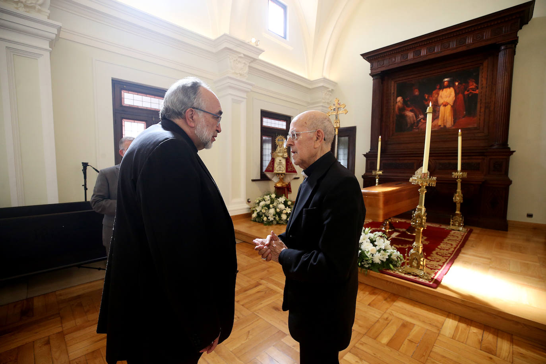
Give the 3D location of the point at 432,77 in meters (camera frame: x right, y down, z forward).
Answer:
(4.31, -2.83, 6.64)

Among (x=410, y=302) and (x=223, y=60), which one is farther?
(x=223, y=60)

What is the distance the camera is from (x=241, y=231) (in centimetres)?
527

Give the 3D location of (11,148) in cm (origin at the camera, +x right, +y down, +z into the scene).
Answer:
(-355, -46, 334)

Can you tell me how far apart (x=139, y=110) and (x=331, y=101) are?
634cm

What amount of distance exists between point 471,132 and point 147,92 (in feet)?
24.8

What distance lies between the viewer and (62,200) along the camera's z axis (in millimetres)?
4160

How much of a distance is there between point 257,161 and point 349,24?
18.7 ft

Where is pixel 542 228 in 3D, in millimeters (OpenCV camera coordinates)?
(5882, 1012, 5379)

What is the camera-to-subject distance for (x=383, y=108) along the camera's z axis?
743cm

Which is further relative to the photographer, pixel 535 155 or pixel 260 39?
pixel 260 39

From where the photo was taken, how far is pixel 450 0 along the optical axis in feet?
21.2

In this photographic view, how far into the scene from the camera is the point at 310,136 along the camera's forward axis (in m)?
1.36

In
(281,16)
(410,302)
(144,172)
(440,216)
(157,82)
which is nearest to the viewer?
(144,172)

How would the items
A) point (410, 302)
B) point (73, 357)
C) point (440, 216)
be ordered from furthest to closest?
1. point (440, 216)
2. point (410, 302)
3. point (73, 357)

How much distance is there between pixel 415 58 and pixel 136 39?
22.3 ft

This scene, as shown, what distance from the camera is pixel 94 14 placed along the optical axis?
168 inches

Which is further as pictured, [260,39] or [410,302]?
[260,39]

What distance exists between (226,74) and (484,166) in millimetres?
6482

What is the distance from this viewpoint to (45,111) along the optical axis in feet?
11.8

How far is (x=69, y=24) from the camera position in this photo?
13.3 feet

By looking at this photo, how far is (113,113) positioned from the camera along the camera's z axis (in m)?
4.65

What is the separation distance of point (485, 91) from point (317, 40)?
202 inches
